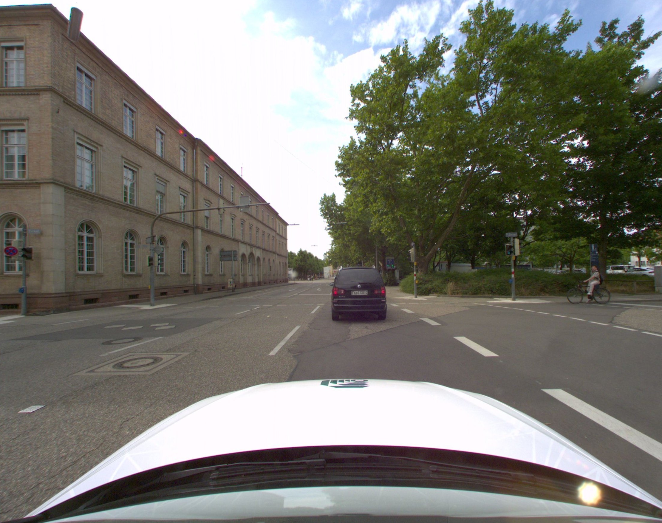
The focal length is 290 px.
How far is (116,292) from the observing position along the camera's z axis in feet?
56.1

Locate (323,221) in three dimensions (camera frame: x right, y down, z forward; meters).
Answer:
(-0.90, -5.56, 40.94)

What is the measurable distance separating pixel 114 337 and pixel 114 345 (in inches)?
46.1

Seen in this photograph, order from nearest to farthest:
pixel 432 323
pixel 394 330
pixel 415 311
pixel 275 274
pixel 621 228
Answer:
pixel 394 330 < pixel 432 323 < pixel 415 311 < pixel 621 228 < pixel 275 274

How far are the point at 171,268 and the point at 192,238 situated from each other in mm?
4045

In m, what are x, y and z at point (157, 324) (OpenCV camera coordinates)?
(-5.61, 2.03, 9.52)

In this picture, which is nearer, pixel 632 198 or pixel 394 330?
pixel 394 330

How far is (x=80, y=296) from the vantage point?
48.3ft

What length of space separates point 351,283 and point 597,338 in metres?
5.74

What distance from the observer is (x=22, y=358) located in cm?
573

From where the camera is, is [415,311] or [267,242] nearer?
[415,311]

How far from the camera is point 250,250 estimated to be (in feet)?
132

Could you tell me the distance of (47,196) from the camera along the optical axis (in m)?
13.7

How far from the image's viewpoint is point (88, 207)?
50.8 feet

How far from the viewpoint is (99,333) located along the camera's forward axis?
8.29 m

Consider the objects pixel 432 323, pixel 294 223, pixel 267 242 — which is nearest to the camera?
pixel 432 323

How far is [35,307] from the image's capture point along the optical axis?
13466 millimetres

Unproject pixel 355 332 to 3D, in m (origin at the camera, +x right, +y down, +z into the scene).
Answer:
(0.63, 1.80, 7.38)

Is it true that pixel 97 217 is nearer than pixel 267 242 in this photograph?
Yes

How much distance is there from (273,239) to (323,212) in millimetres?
18124

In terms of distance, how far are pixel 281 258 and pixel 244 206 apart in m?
45.0

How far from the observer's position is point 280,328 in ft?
26.8

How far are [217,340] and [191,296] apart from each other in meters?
18.6
